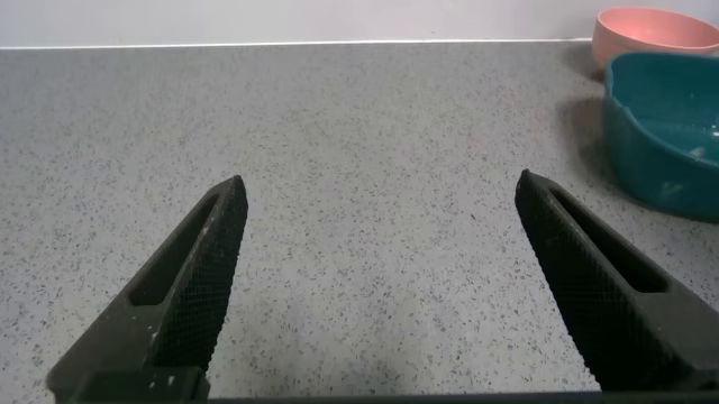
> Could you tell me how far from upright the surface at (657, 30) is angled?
35 degrees
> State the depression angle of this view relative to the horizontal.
46 degrees
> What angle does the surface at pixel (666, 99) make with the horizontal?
70 degrees
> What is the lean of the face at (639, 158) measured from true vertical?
18 degrees
